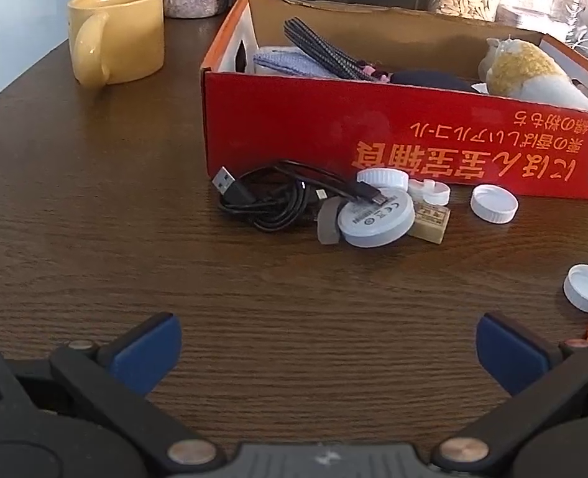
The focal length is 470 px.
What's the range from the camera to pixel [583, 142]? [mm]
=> 256
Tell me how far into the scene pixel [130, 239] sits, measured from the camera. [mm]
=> 237
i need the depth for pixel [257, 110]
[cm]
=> 24.5
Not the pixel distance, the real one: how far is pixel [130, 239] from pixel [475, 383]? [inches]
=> 7.2
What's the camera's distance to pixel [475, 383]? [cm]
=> 17.9
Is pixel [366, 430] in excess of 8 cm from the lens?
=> Yes
